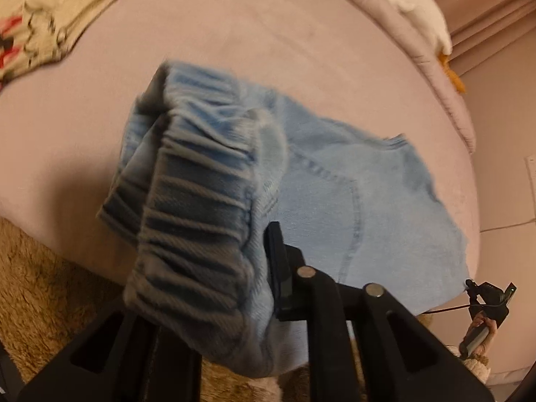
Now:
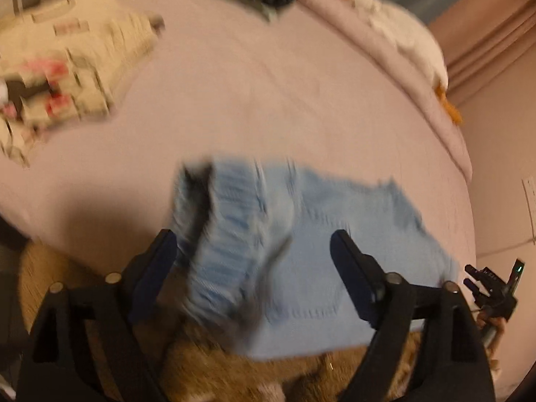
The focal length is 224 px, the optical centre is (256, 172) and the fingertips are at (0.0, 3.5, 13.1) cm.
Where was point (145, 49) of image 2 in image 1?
out of view
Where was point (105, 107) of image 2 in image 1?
[55, 46]
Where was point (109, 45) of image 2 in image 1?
out of view
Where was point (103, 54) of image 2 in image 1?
[60, 0]
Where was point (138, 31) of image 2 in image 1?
out of view
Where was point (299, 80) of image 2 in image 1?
[290, 23]
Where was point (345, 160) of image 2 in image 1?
[345, 107]
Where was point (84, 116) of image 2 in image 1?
[34, 60]
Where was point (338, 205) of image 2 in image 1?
[340, 153]
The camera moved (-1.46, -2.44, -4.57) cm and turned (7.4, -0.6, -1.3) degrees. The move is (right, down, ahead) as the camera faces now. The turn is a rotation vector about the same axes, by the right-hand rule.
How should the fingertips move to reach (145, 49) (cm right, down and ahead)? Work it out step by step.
In image 1: out of view, so can't triangulate
Depth by eye ≈ 18.9 cm
Right of the camera ≈ -11.7 cm
Down from the camera ≈ -12.9 cm
Offset = (right, down, depth) − fingertips = (-11.7, -12.9, 18.9) − (0.0, 3.5, 13.1) = (-11.7, -16.4, 5.8) cm
Between the fingers? no
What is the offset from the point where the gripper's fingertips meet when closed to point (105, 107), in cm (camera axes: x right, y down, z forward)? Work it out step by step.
In image 1: (55, 46)
Lens distortion: too large to triangulate
Depth by eye ≈ 14.9 cm
Right of the camera ≈ -12.5 cm
Down from the camera ≈ -5.4 cm
Offset = (right, down, depth) − fingertips = (-12.5, -5.4, 14.9) − (0.0, 3.5, 13.1) = (-12.5, -8.9, 1.8) cm
Between the fingers? no
